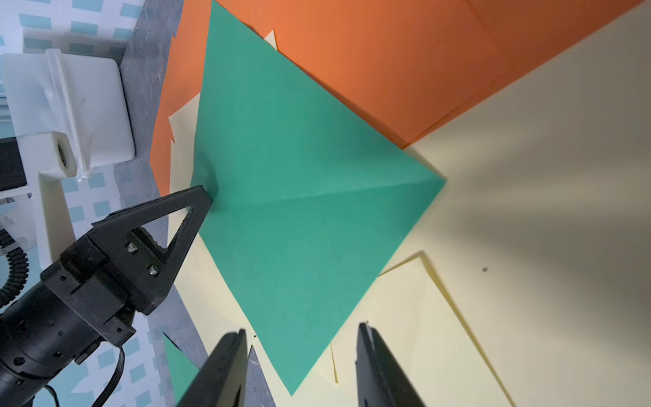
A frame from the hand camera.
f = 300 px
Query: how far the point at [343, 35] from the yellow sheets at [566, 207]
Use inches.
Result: approx. 3.9 in
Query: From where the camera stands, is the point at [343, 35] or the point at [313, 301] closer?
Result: the point at [343, 35]
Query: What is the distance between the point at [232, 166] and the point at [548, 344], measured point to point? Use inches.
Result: approx. 7.7 in
